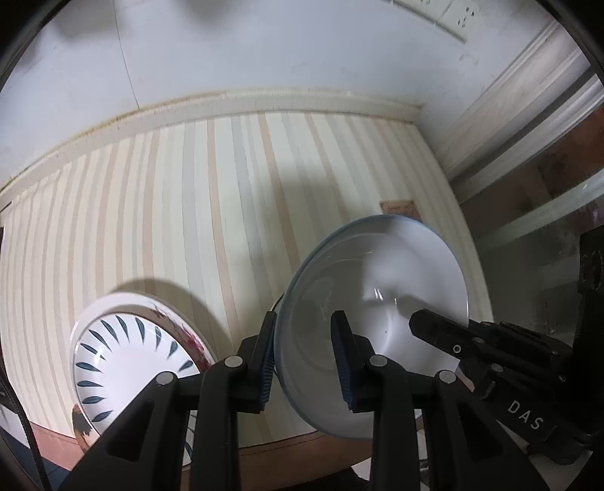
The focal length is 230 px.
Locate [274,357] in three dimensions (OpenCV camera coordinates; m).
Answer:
(-0.013, 0.042, 0.090)

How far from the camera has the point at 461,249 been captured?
1.175 feet

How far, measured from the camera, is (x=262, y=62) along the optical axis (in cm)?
24.1

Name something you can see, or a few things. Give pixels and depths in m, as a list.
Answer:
- striped tablecloth [188,211]: 0.264 m
- plate [125,355]: 0.187 m

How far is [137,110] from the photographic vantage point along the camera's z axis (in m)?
0.23

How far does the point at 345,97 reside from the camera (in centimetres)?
33.7

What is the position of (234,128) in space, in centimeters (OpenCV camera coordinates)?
(-10.9, -20.1, 31.4)

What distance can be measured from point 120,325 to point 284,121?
37.3cm

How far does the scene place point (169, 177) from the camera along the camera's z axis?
0.881 feet

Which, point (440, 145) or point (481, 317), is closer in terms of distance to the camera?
point (481, 317)

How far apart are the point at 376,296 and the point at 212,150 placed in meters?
0.30

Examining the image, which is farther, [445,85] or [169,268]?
[445,85]

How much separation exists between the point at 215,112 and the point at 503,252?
64.0cm

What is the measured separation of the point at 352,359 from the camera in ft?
0.25

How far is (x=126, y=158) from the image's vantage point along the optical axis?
25.8 cm

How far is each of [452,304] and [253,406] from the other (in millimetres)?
126

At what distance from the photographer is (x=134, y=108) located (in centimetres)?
23.0

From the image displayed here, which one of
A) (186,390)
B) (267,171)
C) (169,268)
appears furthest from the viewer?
(267,171)
